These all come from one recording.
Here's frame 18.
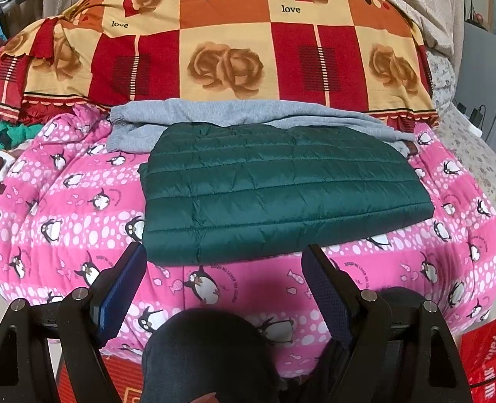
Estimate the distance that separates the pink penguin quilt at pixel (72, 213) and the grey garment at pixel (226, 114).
41 cm.
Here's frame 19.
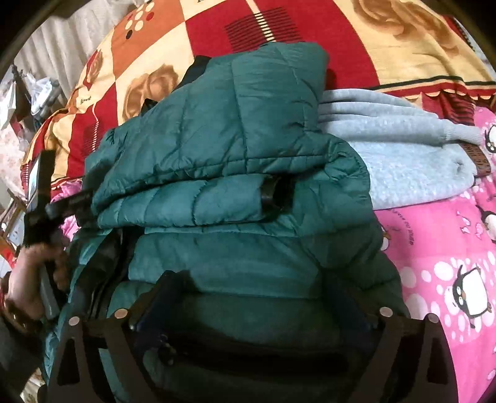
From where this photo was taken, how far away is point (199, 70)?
22 cm.
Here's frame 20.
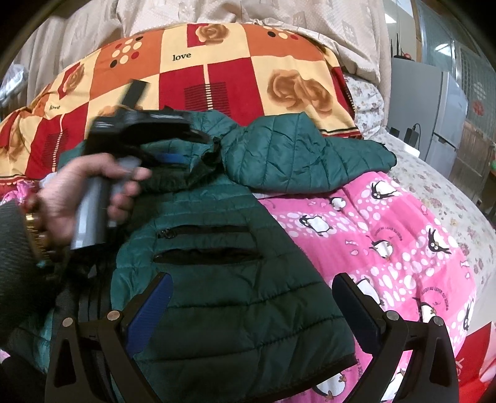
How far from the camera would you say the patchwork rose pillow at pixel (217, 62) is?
40 cm.
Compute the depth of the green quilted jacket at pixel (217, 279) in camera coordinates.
16 cm.
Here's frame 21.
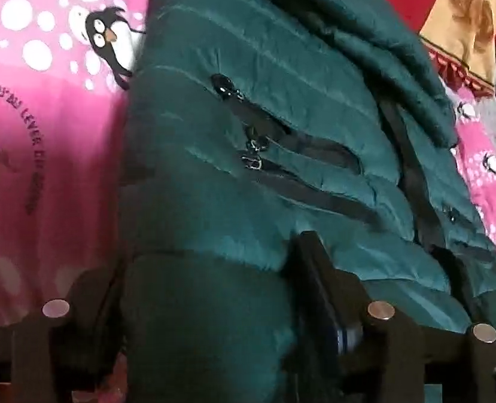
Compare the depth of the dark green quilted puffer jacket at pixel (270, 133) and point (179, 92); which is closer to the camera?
Point (179, 92).
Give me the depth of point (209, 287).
9 cm.
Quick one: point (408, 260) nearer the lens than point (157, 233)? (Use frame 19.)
Yes.
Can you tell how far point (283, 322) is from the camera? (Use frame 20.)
13 cm.
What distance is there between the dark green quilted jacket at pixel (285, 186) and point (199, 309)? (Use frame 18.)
19 cm.
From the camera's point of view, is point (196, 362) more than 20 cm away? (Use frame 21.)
No.
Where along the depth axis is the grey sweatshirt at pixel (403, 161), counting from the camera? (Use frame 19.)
15 cm.
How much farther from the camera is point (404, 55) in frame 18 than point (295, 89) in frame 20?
12 cm.
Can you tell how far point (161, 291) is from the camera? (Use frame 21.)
9 cm.
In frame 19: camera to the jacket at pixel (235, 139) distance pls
13 cm.
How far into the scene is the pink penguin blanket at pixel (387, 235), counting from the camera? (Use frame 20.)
25 cm.
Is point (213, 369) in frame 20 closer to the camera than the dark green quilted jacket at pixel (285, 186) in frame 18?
Yes.
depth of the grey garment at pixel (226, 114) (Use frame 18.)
56 cm.
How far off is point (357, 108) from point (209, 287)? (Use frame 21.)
19 cm.
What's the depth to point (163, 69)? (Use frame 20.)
38 cm.
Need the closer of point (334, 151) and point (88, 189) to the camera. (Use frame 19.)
Point (334, 151).
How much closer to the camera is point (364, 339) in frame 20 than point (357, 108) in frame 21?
18 cm.
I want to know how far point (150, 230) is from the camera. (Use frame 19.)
16 cm.
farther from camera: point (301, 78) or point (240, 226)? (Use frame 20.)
Point (301, 78).
